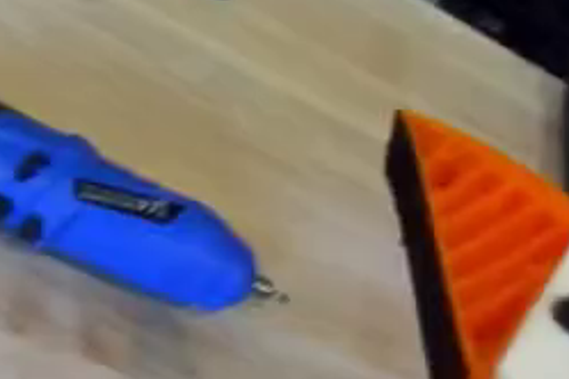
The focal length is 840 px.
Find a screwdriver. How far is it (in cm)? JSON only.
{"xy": [97, 215], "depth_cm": 34.1}
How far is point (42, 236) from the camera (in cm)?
34.1
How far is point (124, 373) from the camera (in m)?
0.363
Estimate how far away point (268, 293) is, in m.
0.417
